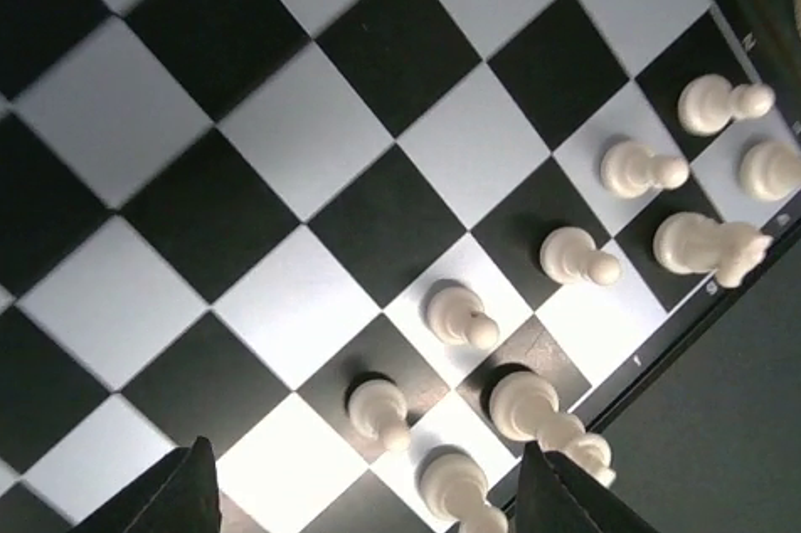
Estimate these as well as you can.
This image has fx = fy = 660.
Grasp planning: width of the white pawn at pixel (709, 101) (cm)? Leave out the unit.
1.3
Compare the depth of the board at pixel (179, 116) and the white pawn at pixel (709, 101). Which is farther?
white pawn
